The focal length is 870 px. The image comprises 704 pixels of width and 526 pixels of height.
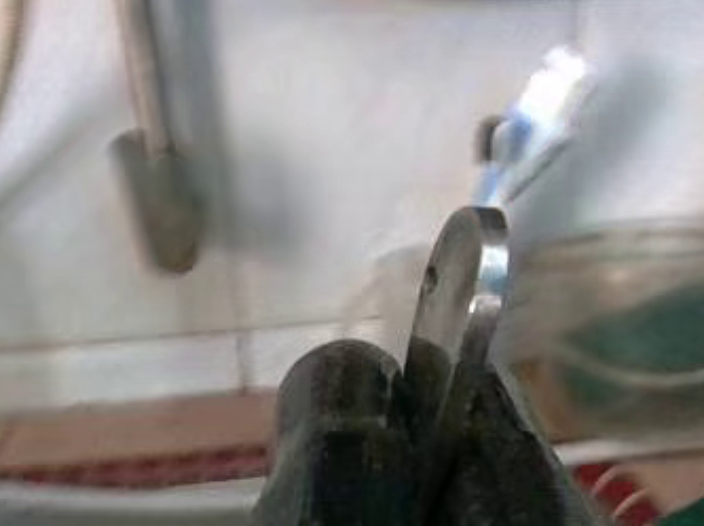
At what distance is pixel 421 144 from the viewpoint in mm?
459

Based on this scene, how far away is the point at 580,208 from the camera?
0.479 m

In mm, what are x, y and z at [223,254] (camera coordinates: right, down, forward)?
(-71, -4, 467)

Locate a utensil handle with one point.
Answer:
(461, 290)

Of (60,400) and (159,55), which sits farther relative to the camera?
(60,400)

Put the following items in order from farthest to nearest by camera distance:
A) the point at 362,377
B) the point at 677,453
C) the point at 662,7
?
the point at 662,7, the point at 677,453, the point at 362,377

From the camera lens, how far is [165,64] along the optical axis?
0.416 meters

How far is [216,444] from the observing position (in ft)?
1.432

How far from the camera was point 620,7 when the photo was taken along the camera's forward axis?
1.479ft

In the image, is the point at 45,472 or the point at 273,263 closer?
the point at 45,472

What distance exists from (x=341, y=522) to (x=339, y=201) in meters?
0.405

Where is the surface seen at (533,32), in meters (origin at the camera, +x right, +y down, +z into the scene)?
(0.094, -0.118, 0.449)

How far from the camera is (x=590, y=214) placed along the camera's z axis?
1.575ft

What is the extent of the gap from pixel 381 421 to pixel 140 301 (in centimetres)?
41.2

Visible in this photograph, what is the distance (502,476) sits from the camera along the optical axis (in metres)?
0.071

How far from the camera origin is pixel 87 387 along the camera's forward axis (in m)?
0.482

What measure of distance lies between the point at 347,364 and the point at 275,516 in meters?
0.026

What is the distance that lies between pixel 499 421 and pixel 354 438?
1.5 cm
